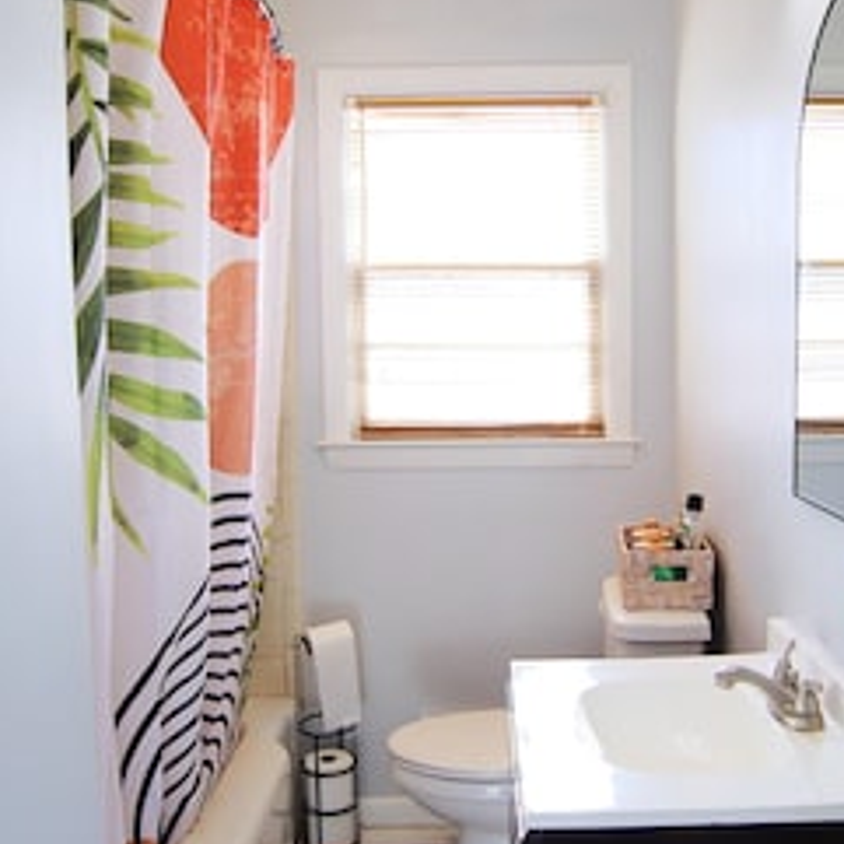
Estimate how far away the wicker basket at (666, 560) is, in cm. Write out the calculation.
Opposite edges: (618, 566), (714, 566)
Physical span ≈ 22.9 cm
Span in pixels = 714 − 618 = 96 px
Focal length ≈ 1040 px
Depth = focal length × physical span / span in pixels = 1040 × 22.9 / 96 = 248.1 cm
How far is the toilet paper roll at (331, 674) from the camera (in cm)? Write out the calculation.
Opposite edges: (328, 621), (333, 731)
Physical span ≈ 30.9 cm
Span in pixels = √((333 − 328)² + (731 − 621)²) = 110 px
Depth = focal length × physical span / span in pixels = 1040 × 30.9 / 110 = 292.1 cm
